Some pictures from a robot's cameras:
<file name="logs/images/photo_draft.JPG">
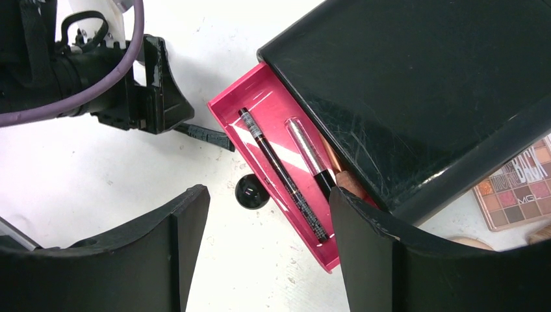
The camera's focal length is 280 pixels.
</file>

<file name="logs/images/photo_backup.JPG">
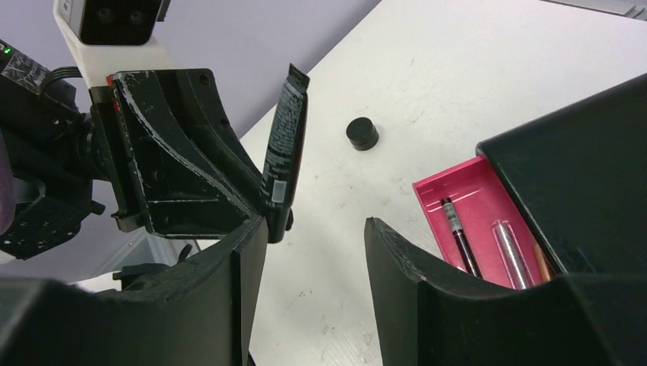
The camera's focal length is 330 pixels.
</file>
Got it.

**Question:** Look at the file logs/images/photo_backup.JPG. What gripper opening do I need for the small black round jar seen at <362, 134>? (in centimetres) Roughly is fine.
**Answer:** 4 centimetres

